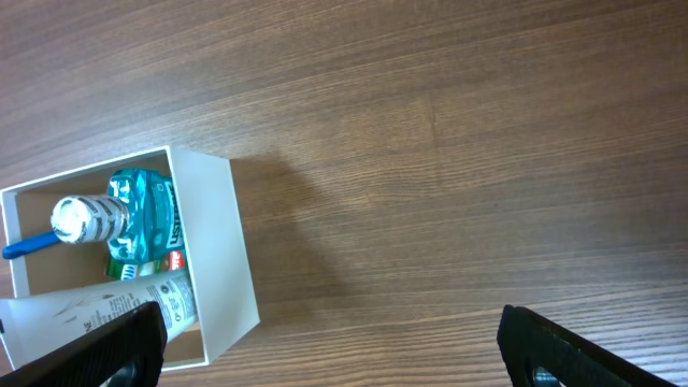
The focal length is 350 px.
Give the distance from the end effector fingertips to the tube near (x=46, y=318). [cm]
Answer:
approx 20.8 centimeters
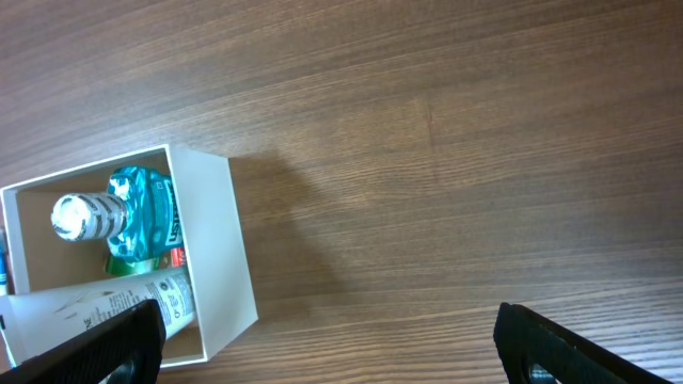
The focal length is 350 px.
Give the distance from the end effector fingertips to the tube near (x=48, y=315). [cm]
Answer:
approx 20.9 centimeters
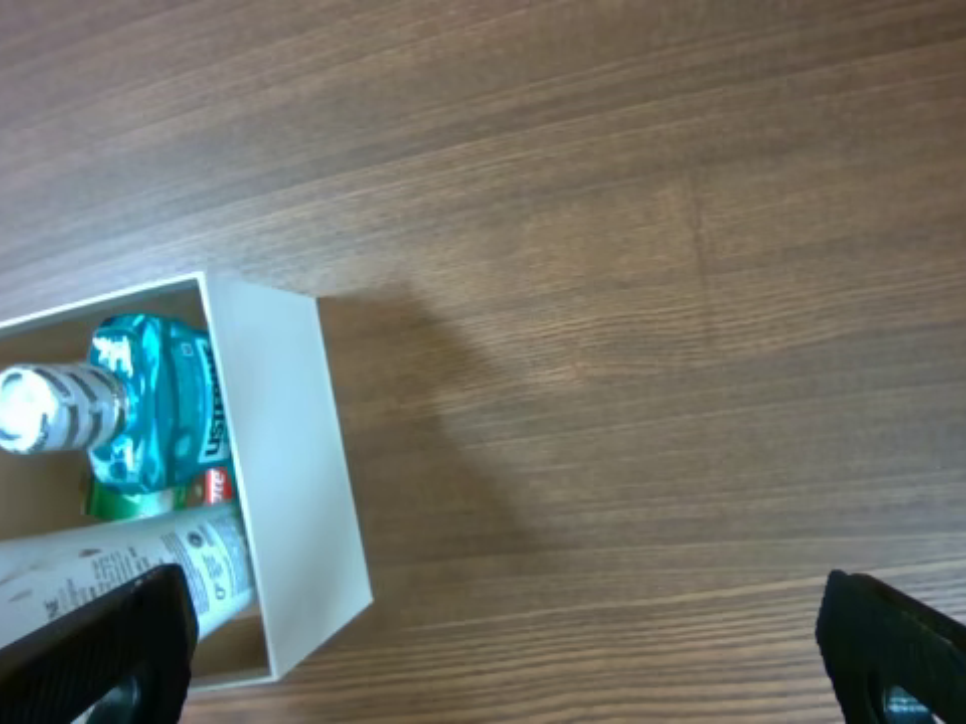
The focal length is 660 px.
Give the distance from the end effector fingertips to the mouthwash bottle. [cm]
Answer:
approx 22.1 centimeters
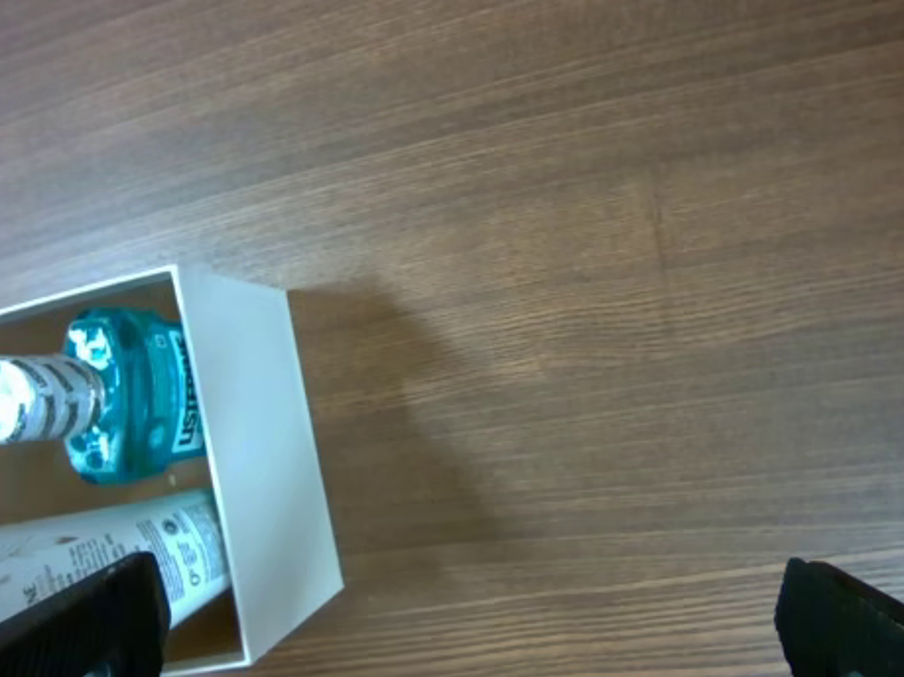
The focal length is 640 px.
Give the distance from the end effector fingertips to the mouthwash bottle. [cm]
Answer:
approx 22.4 centimeters
